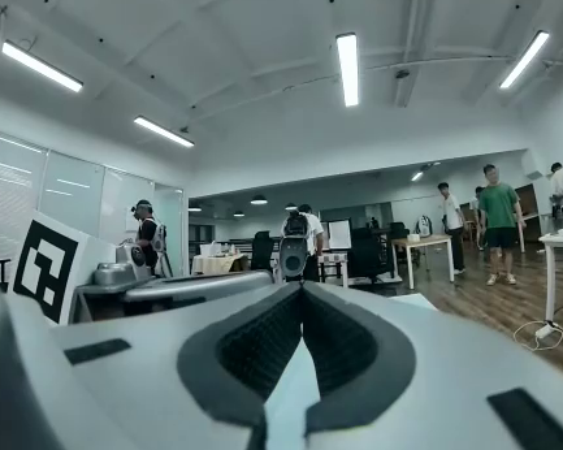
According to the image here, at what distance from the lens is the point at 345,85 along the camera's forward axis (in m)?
1.902

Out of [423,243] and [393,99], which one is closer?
[423,243]

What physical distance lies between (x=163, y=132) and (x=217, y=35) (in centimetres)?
172.1

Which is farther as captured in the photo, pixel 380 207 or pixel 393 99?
pixel 380 207

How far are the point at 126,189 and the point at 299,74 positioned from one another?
387.8 centimetres

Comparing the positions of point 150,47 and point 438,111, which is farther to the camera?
point 438,111

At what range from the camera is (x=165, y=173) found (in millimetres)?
4227

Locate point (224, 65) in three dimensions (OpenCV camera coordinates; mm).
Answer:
(-968, -2435, 2418)

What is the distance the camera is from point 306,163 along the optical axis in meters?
3.772

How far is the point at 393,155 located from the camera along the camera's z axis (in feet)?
10.383

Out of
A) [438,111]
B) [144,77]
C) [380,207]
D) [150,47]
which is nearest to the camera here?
[150,47]

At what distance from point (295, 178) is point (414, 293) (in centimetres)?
289.1

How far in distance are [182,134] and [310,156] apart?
2.931 m

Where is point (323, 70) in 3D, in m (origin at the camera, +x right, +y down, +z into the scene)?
(0.642, -2.477, 2.522)

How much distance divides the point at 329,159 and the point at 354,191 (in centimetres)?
176.2

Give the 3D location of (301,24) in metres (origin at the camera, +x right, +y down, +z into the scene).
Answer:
(0.191, -2.533, 1.704)

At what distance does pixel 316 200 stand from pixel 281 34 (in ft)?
13.107

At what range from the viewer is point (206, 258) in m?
3.271

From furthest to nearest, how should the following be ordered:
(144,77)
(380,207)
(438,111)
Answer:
(380,207) > (438,111) > (144,77)

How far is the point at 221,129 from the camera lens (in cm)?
429.5

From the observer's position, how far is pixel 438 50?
5.230 feet

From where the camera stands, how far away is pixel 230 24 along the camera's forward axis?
1694mm

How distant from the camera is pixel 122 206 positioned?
326.5 cm
